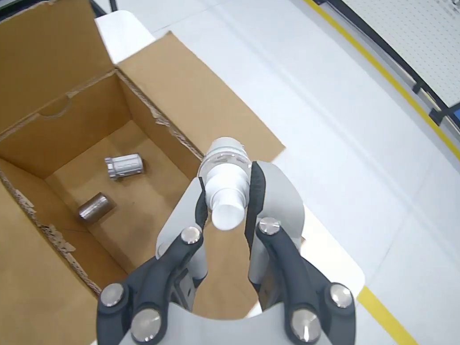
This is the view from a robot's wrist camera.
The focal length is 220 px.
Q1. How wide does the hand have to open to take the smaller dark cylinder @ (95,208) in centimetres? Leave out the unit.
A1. 4.0

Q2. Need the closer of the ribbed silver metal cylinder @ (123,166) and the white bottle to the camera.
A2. white bottle

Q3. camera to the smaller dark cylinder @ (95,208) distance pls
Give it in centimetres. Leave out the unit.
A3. 38.9

